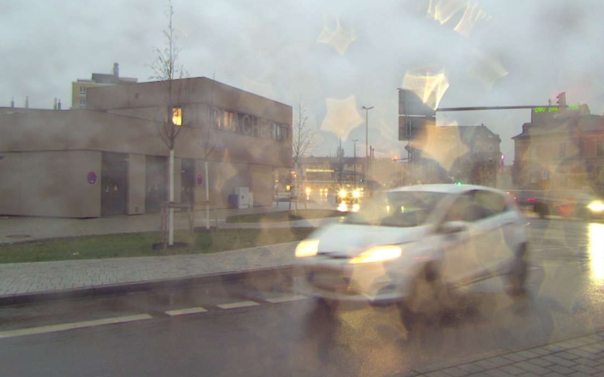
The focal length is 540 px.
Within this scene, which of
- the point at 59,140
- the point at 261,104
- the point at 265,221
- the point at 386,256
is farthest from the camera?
the point at 261,104

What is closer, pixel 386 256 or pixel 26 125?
pixel 386 256

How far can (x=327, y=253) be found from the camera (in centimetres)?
677

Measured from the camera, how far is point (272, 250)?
11198 millimetres

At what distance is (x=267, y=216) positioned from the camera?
81.2ft

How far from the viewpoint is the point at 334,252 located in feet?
22.1

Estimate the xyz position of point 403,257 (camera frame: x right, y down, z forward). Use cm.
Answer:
(116, 76, 623)

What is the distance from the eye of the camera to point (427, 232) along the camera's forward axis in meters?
6.48

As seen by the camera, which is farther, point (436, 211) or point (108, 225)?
point (108, 225)

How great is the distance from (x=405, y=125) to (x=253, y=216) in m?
8.53

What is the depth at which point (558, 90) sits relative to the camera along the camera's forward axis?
2872 centimetres

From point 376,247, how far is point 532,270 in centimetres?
278

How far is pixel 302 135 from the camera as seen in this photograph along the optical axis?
26.5 meters

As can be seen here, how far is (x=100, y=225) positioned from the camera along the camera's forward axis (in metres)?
19.4

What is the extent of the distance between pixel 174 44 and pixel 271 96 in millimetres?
26102

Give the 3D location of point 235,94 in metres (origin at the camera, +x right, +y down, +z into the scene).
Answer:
(-4.35, -5.88, 34.57)

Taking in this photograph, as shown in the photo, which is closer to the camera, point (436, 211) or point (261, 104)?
point (436, 211)

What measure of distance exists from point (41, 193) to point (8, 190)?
227 cm

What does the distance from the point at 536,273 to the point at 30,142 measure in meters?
22.4

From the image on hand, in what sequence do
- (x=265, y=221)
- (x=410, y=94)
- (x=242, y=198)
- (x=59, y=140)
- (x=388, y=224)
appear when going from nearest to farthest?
(x=388, y=224)
(x=265, y=221)
(x=59, y=140)
(x=410, y=94)
(x=242, y=198)

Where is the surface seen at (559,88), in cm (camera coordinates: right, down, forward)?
(1358, -510, 2862)

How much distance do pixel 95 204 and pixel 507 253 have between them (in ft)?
64.6

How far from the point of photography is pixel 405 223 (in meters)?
6.68
